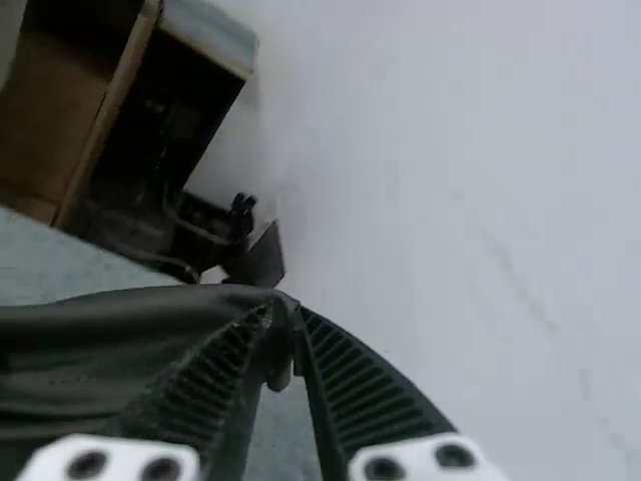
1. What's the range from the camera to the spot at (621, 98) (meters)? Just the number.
0.566
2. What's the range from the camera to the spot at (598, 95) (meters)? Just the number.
0.595
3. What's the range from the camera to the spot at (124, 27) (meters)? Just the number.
1.045
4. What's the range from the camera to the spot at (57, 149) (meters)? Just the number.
1.036
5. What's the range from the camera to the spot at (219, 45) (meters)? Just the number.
1.255
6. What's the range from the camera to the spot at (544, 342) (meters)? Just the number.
0.531
